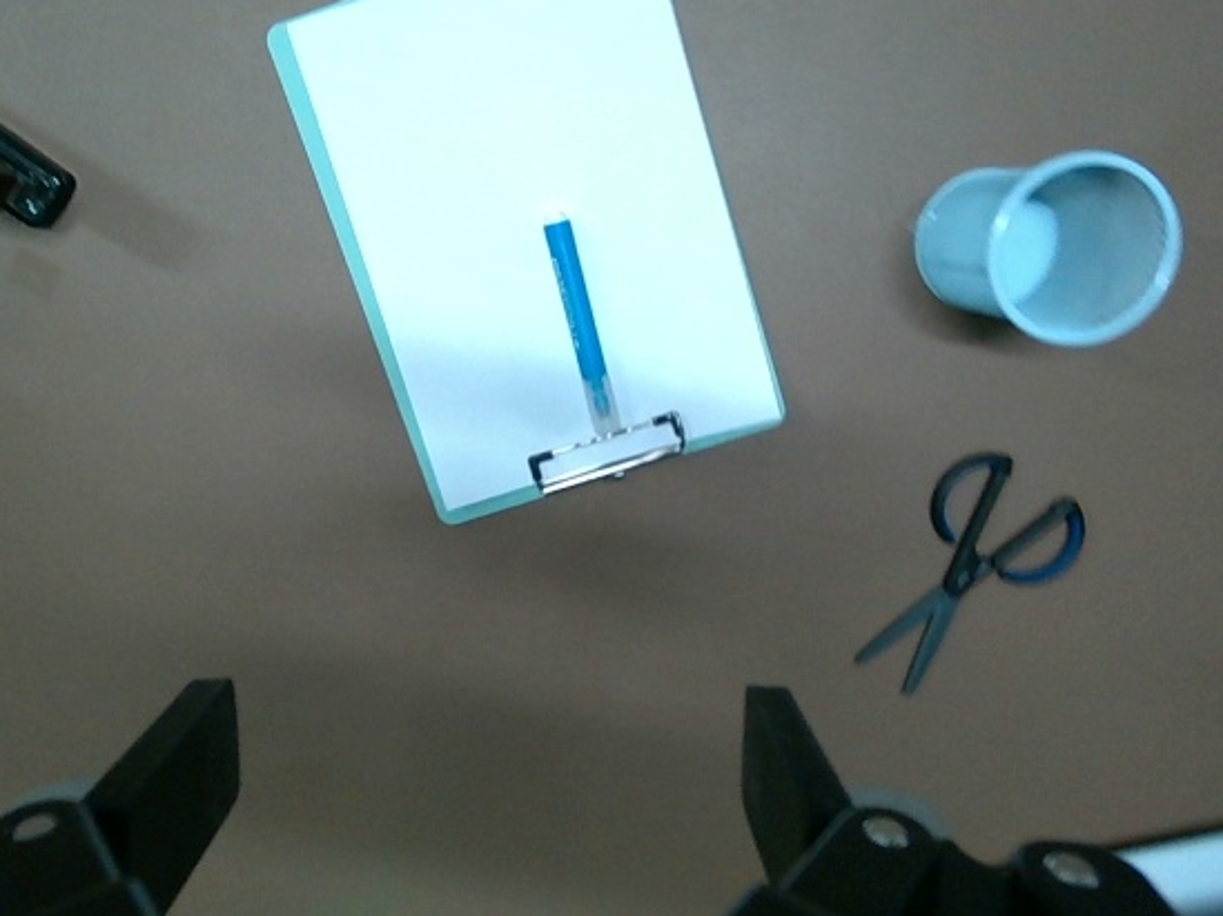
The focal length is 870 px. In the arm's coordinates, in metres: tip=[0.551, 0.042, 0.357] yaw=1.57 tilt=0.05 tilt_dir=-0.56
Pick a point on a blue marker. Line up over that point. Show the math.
Blue marker: at (558, 232)
Spot straight below the gripper: (548, 397)
Offset right in the image ≈ 0.007 m
Offset up in the image ≈ 0.097 m
Image right, in the arm's axes = (cos(yaw), sin(yaw)) = (cos(1.57), sin(1.57)) = (0.001, 1.000)
Image up, in the arm's axes = (-sin(yaw), cos(yaw)) = (-1.000, 0.001)
Move = offset right × image right + offset up × image up = 0.007 × (0.001, 1.000) + 0.097 × (-1.000, 0.001) = (-0.097, 0.007) m
New position = tip + move = (0.551, 0.042) + (-0.097, 0.007) = (0.454, 0.049) m
Length of the move = √((-0.097)² + 0.007²) = 0.097 m
Lined up to begin with (within 0.02 m)? 0.097 ≥ 0.02, so no
